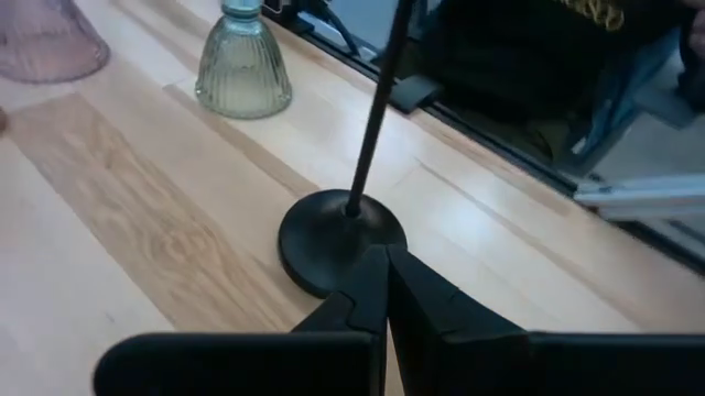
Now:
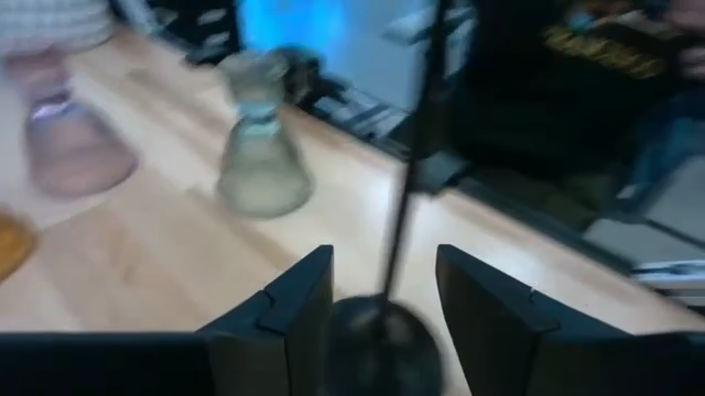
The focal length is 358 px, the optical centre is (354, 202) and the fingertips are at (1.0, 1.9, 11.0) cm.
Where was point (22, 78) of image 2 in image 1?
out of view
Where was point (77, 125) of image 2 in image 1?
[41, 8]
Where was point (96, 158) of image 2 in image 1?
[65, 46]
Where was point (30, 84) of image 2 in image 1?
out of view
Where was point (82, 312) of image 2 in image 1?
[66, 192]
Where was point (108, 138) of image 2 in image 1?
[77, 25]
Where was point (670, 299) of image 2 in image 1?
[596, 215]
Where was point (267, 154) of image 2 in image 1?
[248, 55]
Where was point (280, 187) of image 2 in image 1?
[260, 91]
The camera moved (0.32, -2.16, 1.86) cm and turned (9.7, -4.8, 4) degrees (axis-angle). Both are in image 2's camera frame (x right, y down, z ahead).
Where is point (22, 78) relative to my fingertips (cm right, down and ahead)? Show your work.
In image 1: out of view, so can't triangulate
Estimated depth: about 22.0 cm
Right of the camera: about -20.7 cm
Down from the camera: about -7.7 cm
From the fingertips = (right, down, depth) - fingertips = (-20.7, -7.7, 22.0) - (1.0, 1.9, 11.0) = (-21.7, -9.6, 11.0) cm
Between the fingers? no
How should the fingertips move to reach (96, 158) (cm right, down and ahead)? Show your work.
In image 1: (65, 46)
Lens distortion: small
Corrected for the turn = (65, 46) rotated by (-9.7, 4.8, -4) degrees = (117, 138)
Shift in x = 117 - 96 = 21 px
Pixels from centre = 117 - 354 = -237 px
Depth = (focal length * move right - pixels from centre * move ahead) / shift = (358 * 0.32 - (-237) * 1.86) / 21 = (114.56 - (-440.82)) / 21 = 555.38 / 21 = 26.4 cm
Right of the camera: about -19.3 cm
Down from the camera: about -3.3 cm
From the fingertips = (right, down, depth) - fingertips = (-19.3, -3.3, 26.4) - (1.0, 1.9, 11.0) = (-20.3, -5.2, 15.4) cm
Between the fingers? no
